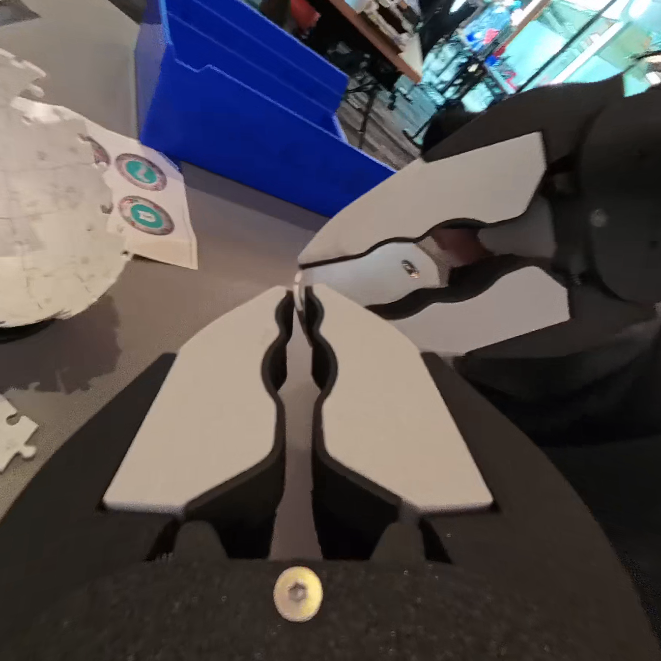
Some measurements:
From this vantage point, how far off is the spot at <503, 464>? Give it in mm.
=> It's about 72 mm away.
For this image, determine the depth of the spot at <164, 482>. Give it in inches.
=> Looks like 2.6 in.
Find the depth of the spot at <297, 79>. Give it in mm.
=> About 539 mm.
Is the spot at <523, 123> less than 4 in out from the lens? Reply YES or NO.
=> NO
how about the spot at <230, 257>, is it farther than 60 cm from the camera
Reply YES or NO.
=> NO
